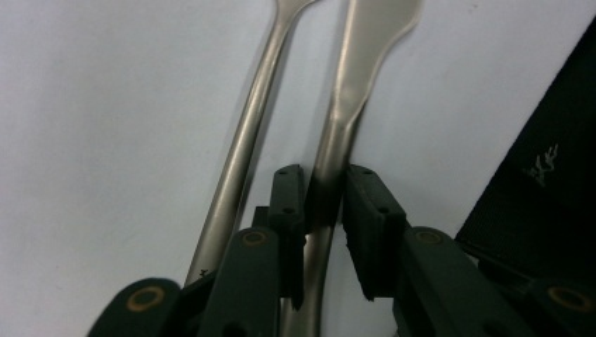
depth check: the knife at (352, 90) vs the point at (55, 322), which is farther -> the point at (55, 322)
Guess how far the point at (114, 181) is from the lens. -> 10.7 cm
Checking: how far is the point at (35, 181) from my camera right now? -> 10.7 cm
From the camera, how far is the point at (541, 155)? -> 19.8 cm
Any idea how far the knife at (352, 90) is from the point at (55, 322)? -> 14.5 cm
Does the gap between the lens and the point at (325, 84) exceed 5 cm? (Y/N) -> Y
